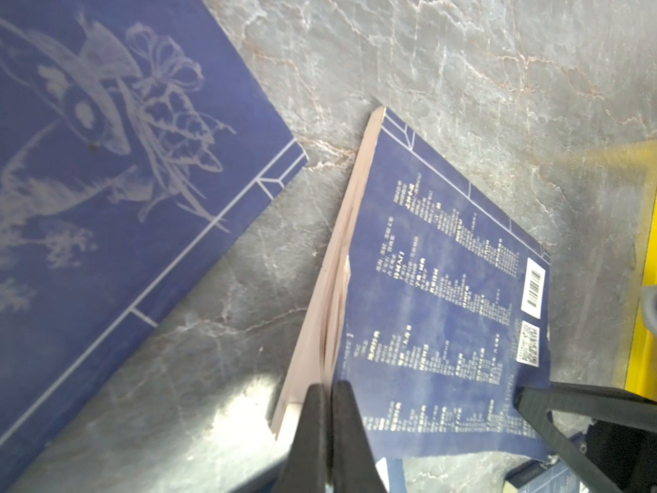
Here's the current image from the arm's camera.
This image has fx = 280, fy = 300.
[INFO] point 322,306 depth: 4.3 in
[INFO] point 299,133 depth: 4.1 in
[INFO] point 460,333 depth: 5.7 in
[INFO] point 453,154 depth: 6.1 in
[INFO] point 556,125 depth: 8.6 in
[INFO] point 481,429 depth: 6.2 in
